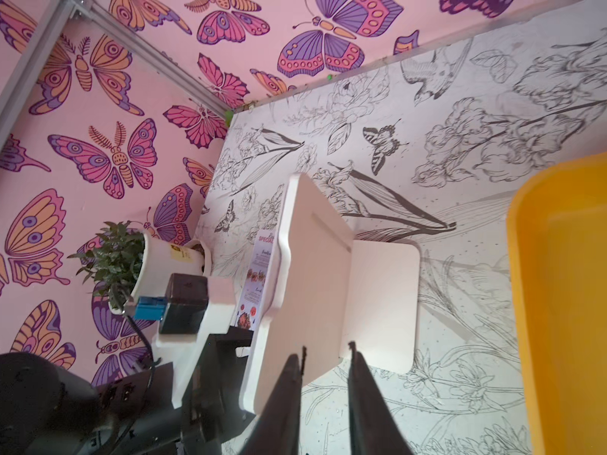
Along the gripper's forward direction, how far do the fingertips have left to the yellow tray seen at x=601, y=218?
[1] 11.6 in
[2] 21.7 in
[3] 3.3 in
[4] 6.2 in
4
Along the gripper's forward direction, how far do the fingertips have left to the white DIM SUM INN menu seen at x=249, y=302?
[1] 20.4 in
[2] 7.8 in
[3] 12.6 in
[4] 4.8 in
3
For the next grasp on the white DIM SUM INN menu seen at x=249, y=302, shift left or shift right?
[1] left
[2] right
1
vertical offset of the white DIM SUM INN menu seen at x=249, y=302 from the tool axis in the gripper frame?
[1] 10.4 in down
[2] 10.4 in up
1
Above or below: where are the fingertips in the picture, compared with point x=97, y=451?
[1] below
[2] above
2
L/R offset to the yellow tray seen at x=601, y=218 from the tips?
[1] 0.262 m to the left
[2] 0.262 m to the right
2
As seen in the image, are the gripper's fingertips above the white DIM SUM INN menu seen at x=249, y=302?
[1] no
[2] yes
1
